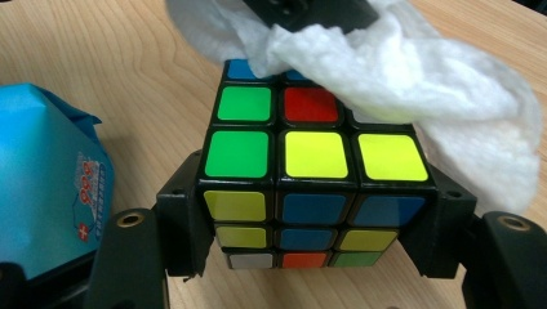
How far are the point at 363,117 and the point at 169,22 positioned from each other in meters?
0.242

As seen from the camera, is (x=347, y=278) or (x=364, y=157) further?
(x=347, y=278)

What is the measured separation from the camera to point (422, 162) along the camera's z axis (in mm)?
63

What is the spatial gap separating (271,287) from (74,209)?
0.088 metres

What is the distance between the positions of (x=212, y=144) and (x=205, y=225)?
2.1 centimetres

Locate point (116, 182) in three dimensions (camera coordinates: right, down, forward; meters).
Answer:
(-0.087, 0.016, 0.156)

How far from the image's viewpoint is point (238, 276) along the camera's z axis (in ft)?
0.428

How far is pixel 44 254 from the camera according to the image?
87 millimetres

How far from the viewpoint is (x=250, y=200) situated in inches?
2.42

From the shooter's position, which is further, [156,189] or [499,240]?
[156,189]

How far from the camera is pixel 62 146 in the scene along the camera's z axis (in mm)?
110

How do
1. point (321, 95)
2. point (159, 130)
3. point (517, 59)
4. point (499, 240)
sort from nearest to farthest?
point (499, 240) → point (321, 95) → point (159, 130) → point (517, 59)

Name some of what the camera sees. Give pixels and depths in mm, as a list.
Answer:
- blue pack (44, 187): 95 mm
- scrambled colour cube (310, 187): 58 mm
- tissue (413, 77): 64 mm

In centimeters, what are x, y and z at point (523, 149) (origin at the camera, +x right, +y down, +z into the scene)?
(6.3, -0.1, 7.0)

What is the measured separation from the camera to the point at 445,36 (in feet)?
0.850

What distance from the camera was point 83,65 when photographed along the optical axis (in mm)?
212

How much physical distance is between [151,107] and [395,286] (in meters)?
0.178

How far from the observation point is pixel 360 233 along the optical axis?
0.074m
